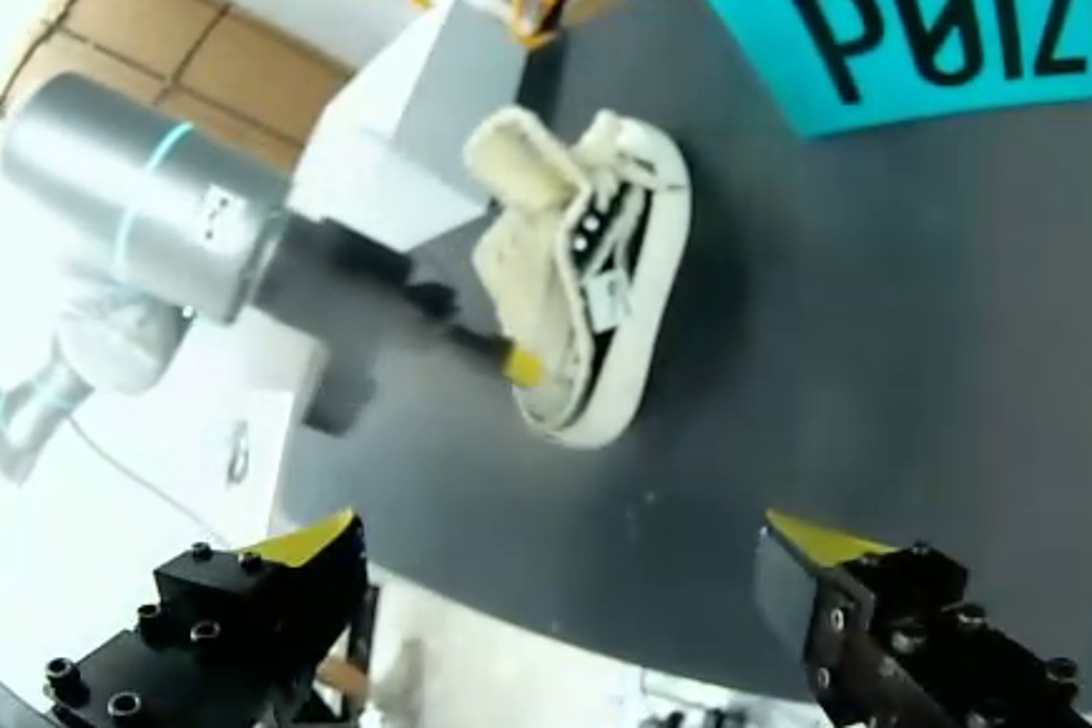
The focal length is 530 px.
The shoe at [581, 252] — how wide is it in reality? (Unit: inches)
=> About 5.4 inches
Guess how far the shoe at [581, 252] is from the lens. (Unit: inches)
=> About 12.8 inches
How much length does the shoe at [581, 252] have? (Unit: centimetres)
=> About 20.5 centimetres
